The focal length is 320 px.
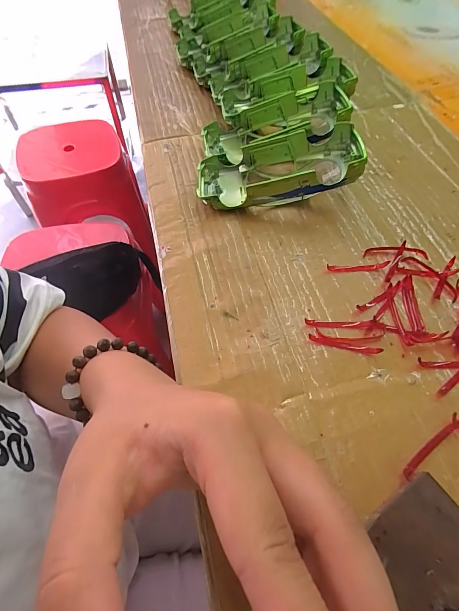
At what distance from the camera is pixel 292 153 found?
10.68 inches

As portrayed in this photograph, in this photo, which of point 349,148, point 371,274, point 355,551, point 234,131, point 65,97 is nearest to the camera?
point 355,551

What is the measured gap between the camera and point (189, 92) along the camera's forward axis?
0.37m

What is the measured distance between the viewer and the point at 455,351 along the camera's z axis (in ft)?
0.65

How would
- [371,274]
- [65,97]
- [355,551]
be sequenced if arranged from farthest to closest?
[65,97] > [371,274] > [355,551]

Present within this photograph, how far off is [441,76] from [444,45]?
0.300ft

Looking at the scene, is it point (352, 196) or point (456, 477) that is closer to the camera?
point (456, 477)

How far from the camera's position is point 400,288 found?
0.718 ft

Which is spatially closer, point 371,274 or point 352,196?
point 371,274

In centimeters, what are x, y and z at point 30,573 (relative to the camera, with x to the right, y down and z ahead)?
(-10.4, 14.0, 16.6)

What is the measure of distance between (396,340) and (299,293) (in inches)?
2.69

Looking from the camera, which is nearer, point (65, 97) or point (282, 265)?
point (282, 265)

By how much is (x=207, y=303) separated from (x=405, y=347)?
132 millimetres

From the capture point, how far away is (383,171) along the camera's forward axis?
0.29m

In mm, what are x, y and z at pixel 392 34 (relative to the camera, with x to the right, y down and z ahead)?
(224, -374, 437)

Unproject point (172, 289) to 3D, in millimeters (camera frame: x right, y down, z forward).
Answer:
(-41, -12, 226)

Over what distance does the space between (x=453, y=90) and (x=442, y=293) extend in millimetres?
296

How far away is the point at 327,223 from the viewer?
26.0cm

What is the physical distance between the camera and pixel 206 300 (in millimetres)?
221

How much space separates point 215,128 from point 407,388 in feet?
0.91

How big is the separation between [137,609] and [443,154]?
1.709 feet

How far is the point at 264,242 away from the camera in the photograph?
0.25 metres

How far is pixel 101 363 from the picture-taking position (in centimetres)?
19.9
